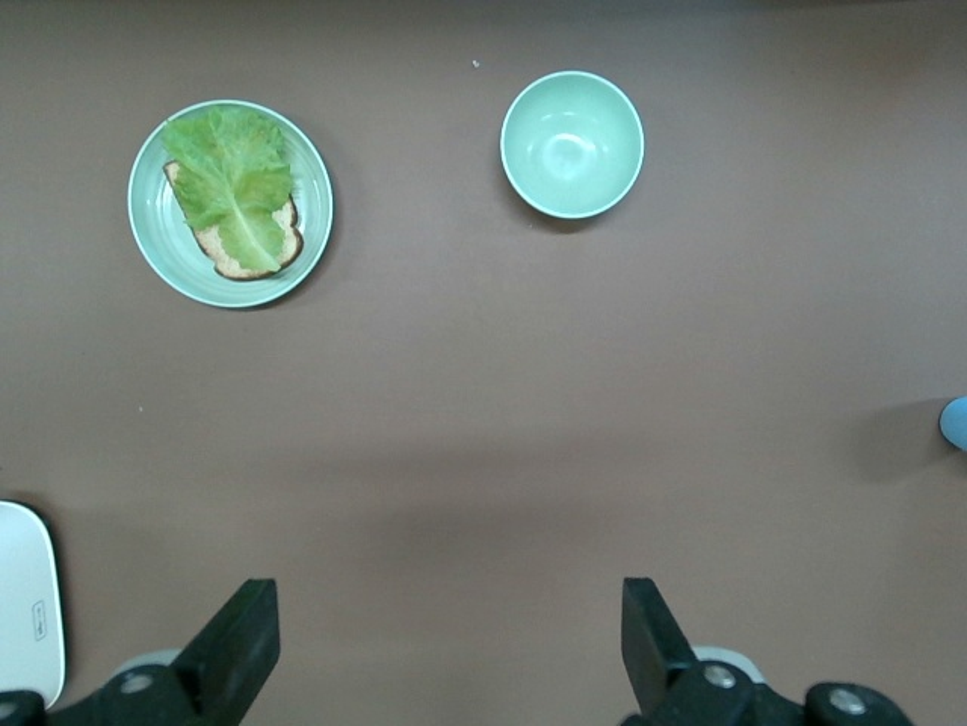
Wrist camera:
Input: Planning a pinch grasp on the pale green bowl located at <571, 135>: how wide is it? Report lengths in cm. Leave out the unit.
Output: 13.5
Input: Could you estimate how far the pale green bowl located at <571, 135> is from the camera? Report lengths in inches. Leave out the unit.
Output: 22.8
